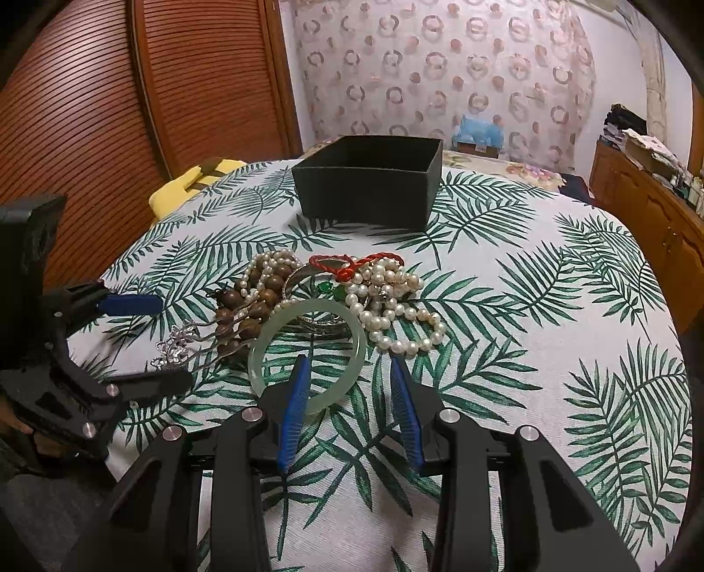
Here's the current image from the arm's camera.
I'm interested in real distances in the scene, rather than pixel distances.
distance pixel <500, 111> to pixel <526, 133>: 9.9 in
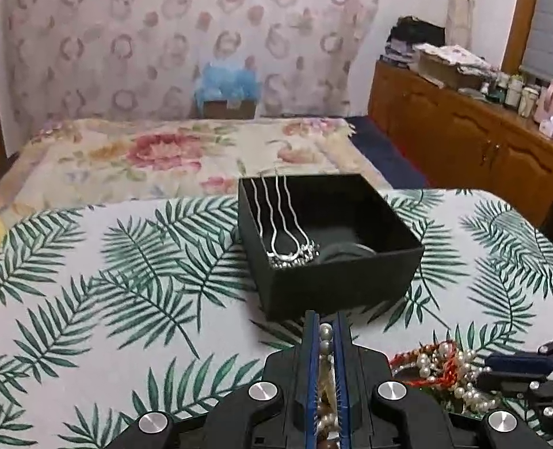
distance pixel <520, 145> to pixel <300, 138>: 36.7 in
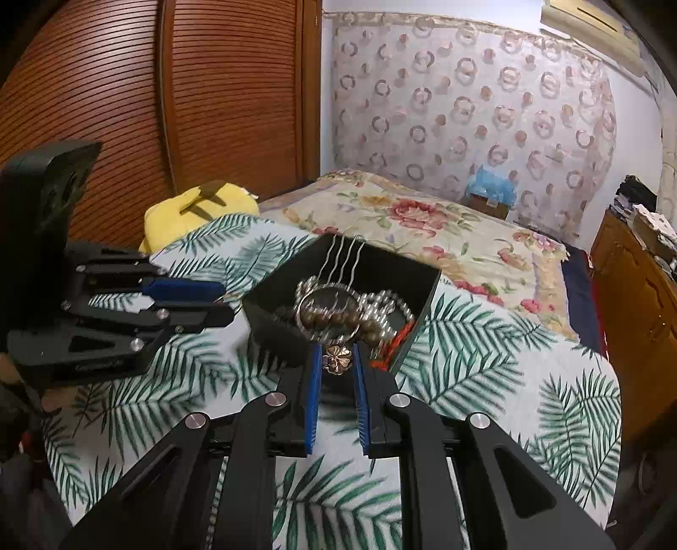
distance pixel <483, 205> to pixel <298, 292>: 67.6 in
